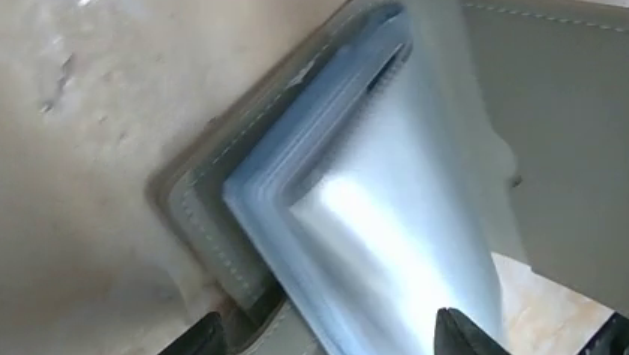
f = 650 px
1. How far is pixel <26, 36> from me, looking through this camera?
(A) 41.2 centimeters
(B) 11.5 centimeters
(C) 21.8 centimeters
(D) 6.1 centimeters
(B) 11.5 centimeters
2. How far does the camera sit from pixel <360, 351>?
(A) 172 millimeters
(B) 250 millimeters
(A) 172 millimeters
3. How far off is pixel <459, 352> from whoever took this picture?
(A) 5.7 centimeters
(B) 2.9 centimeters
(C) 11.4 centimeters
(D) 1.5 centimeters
(C) 11.4 centimeters
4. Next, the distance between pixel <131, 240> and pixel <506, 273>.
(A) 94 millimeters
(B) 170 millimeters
(B) 170 millimeters
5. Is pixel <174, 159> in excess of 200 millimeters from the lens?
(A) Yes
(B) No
(B) No
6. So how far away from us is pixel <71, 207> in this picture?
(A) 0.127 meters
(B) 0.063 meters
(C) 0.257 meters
(A) 0.127 meters
